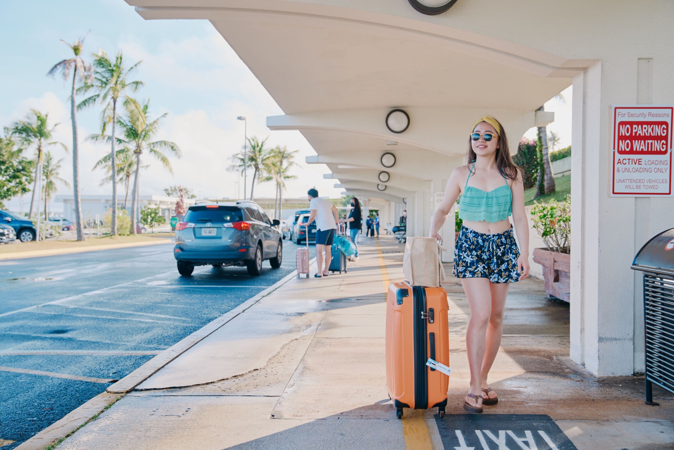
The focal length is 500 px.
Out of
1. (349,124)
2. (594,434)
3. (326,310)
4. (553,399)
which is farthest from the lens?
(349,124)

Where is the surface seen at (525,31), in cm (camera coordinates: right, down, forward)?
(150, -154, 400)

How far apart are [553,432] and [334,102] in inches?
328

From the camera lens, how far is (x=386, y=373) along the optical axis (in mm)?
3625

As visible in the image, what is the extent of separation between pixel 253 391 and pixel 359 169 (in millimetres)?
19635

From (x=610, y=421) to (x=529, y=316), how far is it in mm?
3338

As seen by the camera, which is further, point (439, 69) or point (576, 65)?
point (439, 69)

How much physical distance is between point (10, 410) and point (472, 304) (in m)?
3.42

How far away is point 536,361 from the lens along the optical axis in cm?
445

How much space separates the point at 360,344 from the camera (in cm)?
510

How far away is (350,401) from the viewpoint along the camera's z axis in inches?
139

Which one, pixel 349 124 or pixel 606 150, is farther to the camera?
pixel 349 124

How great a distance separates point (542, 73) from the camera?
445cm

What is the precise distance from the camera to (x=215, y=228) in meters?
10.8

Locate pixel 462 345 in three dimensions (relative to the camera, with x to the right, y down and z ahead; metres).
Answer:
(1.26, 1.21, 5.06)

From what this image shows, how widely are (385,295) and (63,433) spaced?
5.83 metres

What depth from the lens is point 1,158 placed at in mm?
33188

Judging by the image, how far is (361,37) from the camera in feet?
21.8

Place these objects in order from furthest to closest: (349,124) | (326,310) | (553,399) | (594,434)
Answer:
(349,124)
(326,310)
(553,399)
(594,434)

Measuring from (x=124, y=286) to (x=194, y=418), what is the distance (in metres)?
7.57

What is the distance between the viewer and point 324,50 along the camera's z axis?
7.15 metres

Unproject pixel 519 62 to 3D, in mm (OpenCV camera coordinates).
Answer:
(1586, -1409, 4359)

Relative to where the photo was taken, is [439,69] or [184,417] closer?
[184,417]
